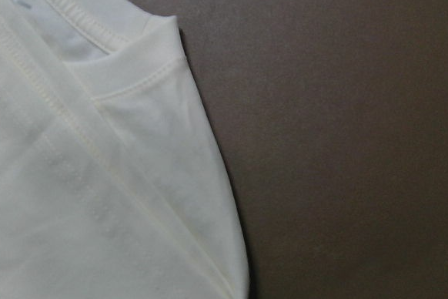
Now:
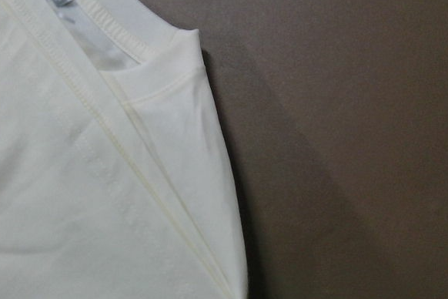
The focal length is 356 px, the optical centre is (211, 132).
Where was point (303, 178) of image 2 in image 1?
[323, 192]
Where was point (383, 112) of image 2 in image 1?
[417, 113]
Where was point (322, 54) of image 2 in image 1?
[342, 45]
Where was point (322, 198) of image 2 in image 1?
[347, 216]
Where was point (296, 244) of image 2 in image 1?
[317, 273]
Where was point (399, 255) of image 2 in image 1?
[441, 284]
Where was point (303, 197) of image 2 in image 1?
[324, 215]
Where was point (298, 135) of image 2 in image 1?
[316, 140]
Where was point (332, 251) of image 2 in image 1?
[361, 281]
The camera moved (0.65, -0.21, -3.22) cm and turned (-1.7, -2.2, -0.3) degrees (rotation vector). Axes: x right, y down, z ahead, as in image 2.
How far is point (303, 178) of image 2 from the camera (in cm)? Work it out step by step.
Same point in image 1: (323, 192)
Lens distortion: small
Corrected for the turn = (323, 192) rotated by (1.7, 2.2, 0.3) degrees = (337, 183)
Shift in x = 337 - 303 = 34 px
Pixels from centre = 337 - 211 = 126 px
Depth = (focal length × move right - pixels from centre × move ahead) / shift = (356 × 0.65 - 126 × (-3.22)) / 34 = (231.4 - (-405.72)) / 34 = 637.12 / 34 = 18.7 cm
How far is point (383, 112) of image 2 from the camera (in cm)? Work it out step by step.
Same point in image 1: (417, 113)
Lens distortion: small
Corrected for the turn = (417, 113) rotated by (1.7, 2.2, 0.3) degrees = (436, 103)
Shift in x = 436 - 383 = 53 px
Pixels from centre = 436 - 211 = 225 px
Depth = (focal length × move right - pixels from centre × move ahead) / shift = (356 × 0.65 - 225 × (-3.22)) / 53 = (231.4 - (-724.5)) / 53 = 955.9 / 53 = 18.0 cm
